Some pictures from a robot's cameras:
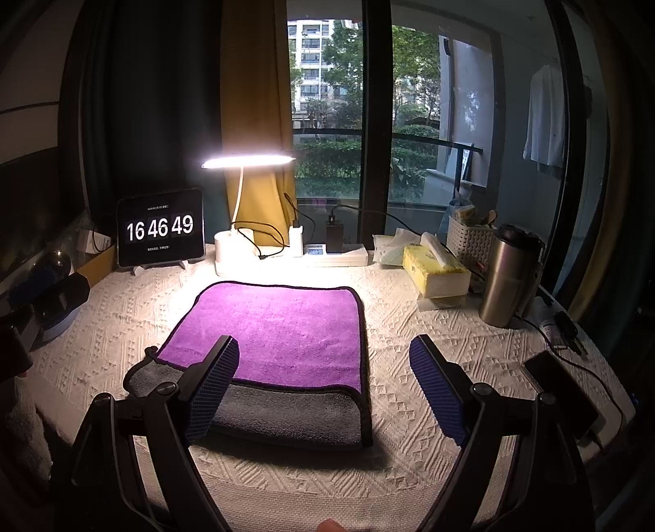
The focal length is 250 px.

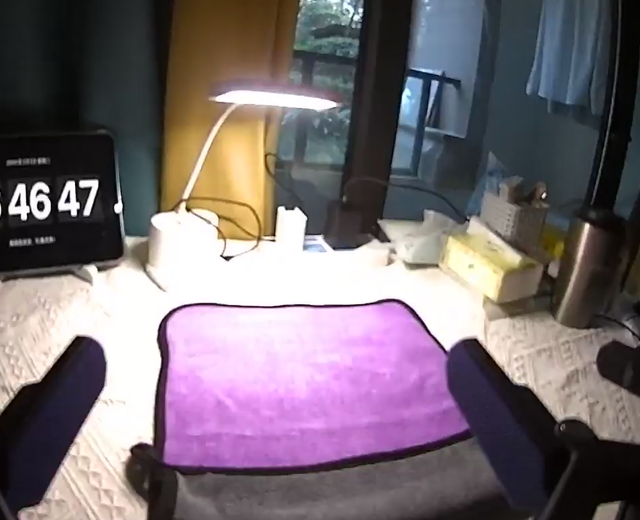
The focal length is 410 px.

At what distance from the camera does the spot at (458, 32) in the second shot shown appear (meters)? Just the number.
2.273
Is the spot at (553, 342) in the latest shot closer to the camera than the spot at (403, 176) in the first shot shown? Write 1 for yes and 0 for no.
1
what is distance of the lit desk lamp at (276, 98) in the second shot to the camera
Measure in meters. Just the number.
0.374
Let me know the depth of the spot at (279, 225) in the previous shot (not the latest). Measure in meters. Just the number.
0.596
